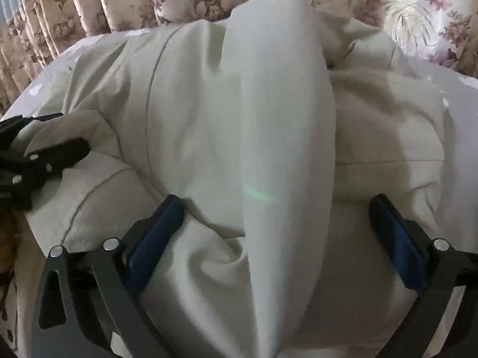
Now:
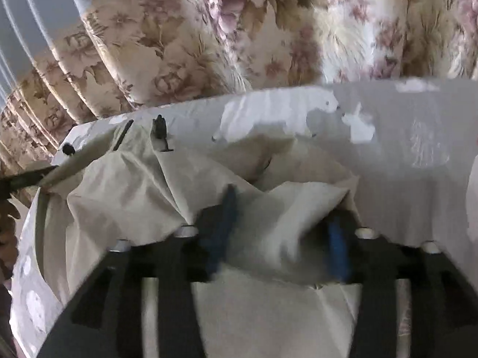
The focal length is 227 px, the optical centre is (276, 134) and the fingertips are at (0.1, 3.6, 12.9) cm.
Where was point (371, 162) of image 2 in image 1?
[449, 132]
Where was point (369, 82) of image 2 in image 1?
[436, 65]
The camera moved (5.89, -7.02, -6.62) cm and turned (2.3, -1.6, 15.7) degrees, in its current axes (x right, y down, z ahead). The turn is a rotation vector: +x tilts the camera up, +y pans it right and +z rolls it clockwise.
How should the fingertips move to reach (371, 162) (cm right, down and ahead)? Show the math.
Same point in image 1: (449, 132)
Lens distortion: too large to triangulate
Depth: about 23.4 cm
Right of the camera: about 10.6 cm
Down from the camera: about 3.0 cm
Offset = (right, down, depth) - fingertips = (10.6, 3.0, 23.4) - (0.1, 3.6, 12.9) = (10.5, -0.6, 10.5) cm
Would the fingertips close on that exact spot? no
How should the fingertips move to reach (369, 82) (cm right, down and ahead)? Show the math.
Same point in image 1: (436, 65)
Lens distortion: too large to triangulate
Depth: about 32.2 cm
Right of the camera: about 14.4 cm
Down from the camera: about -8.0 cm
Offset = (right, down, depth) - fingertips = (14.4, -8.0, 32.2) - (0.1, 3.6, 12.9) = (14.3, -11.6, 19.3) cm
Would the fingertips close on that exact spot? no
